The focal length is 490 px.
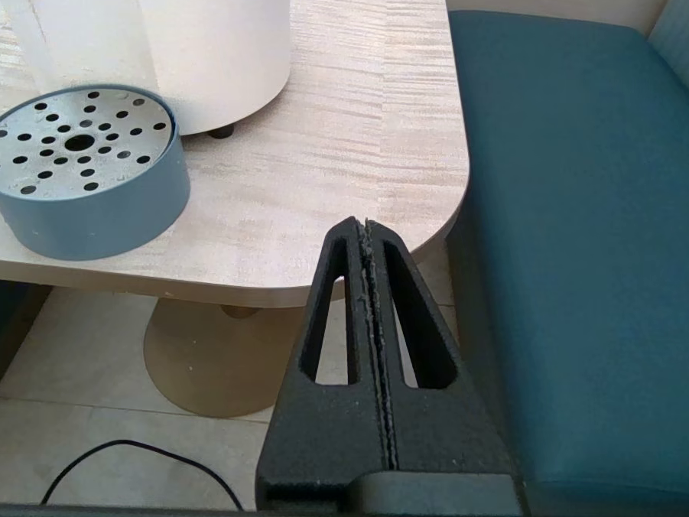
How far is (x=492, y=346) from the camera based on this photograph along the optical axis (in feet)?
2.359

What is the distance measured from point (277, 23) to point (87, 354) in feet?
3.087

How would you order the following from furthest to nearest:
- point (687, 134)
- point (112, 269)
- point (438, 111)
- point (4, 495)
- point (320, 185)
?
point (687, 134)
point (4, 495)
point (438, 111)
point (320, 185)
point (112, 269)

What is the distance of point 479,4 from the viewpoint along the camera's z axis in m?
1.285

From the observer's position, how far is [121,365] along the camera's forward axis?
3.386 ft

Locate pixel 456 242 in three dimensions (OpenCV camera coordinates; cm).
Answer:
(21.3, -3.0, 95.6)

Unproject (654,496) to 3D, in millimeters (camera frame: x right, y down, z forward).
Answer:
(350, 270, 572)

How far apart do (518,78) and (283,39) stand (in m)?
0.838

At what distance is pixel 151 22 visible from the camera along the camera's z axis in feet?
0.972

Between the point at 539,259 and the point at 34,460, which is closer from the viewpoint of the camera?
the point at 539,259

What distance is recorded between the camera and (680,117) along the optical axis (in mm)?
1003

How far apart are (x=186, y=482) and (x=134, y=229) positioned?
2.494 ft

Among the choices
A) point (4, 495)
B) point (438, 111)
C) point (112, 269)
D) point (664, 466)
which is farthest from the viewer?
point (4, 495)

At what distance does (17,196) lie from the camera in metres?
0.259

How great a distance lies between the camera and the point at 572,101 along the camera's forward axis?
1.020 metres

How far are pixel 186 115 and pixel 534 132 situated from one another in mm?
773

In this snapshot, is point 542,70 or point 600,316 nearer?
point 600,316

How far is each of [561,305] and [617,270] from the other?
0.391ft

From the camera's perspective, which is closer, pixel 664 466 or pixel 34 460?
pixel 664 466

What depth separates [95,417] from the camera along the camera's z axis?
95.9 centimetres

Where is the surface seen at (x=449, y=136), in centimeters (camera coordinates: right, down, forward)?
(8.4, -9.9, 40.2)

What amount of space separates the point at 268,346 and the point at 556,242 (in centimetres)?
62.0

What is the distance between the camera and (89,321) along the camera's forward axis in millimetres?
1098
